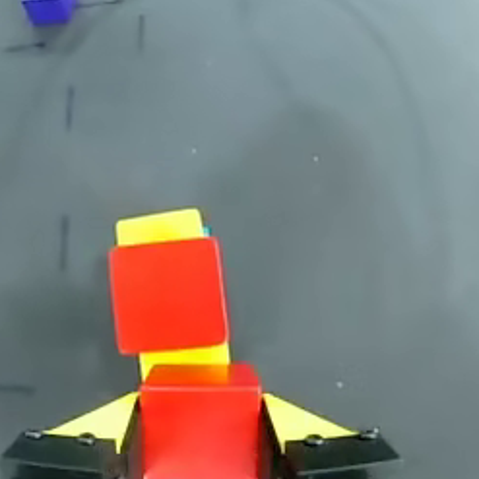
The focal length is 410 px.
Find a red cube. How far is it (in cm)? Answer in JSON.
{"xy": [169, 305], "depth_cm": 11.0}
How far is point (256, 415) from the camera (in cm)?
9.6
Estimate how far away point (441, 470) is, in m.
0.209
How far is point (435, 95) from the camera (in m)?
0.252
